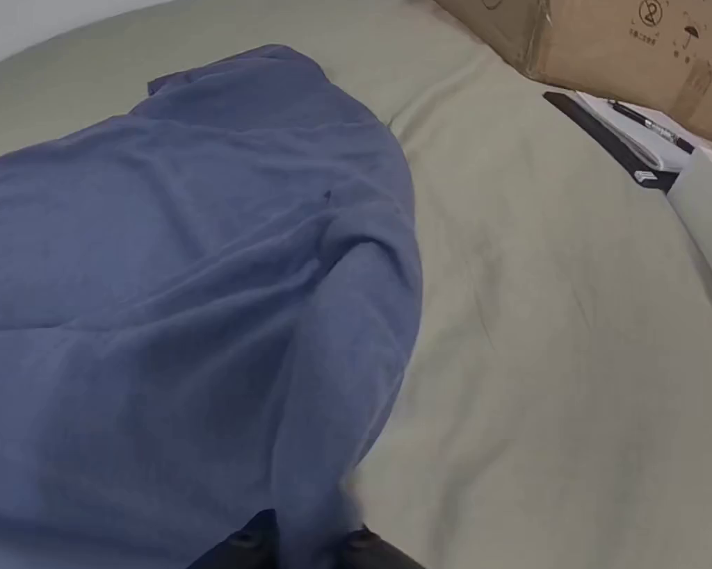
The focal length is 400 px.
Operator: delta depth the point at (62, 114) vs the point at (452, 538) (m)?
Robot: approx. 0.205 m
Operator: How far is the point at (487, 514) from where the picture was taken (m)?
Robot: approx. 0.136 m
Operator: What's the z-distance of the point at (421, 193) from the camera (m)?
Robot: approx. 0.249 m
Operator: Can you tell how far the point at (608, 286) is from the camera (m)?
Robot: approx. 0.217 m
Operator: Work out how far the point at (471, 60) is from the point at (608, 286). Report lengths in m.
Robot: approx. 0.339 m
